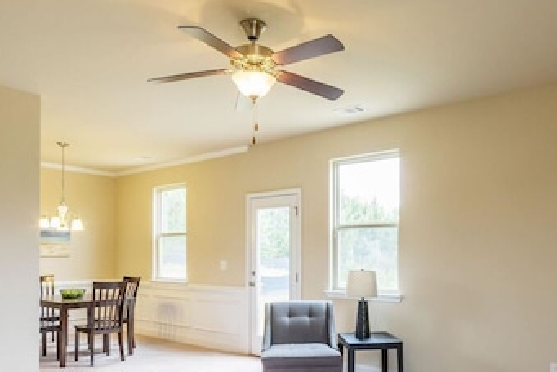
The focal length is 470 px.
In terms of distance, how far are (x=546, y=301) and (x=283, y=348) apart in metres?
2.25

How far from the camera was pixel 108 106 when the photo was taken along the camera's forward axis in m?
4.70

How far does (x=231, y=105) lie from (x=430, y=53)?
77.6 inches

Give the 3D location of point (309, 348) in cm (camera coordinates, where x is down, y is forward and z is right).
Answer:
(144, 399, 28)

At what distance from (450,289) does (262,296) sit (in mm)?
2508

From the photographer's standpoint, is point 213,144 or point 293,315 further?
point 213,144

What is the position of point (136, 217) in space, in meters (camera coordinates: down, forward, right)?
(0.55, 7.82, -2.24)

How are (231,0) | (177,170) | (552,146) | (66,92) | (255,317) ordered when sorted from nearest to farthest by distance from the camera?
(231,0), (552,146), (66,92), (255,317), (177,170)

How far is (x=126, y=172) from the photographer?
8.05 metres

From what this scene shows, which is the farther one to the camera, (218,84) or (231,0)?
(218,84)

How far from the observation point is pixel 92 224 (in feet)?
26.0

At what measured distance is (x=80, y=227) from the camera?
6916 mm

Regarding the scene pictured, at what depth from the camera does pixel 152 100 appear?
176 inches

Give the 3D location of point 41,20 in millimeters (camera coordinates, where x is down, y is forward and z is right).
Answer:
(-941, 3080, -1363)

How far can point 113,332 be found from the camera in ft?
18.8

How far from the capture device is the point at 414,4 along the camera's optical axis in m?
2.68

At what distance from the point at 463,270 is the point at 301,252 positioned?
194 cm

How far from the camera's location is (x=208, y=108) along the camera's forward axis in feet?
15.4

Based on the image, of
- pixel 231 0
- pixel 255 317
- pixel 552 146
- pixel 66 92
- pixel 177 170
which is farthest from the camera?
pixel 177 170

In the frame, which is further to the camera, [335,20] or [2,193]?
[2,193]

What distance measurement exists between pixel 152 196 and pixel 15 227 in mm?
3350

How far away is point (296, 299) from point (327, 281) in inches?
21.8

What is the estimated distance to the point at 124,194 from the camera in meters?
8.10
